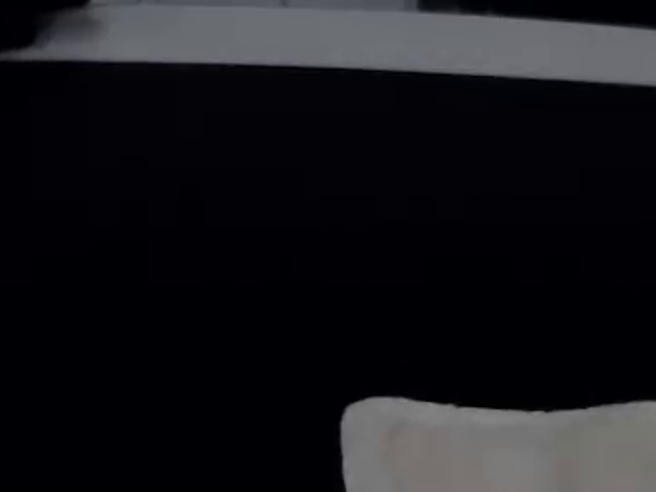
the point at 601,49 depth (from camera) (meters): 1.03
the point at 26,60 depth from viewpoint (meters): 0.85
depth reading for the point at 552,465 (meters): 0.42
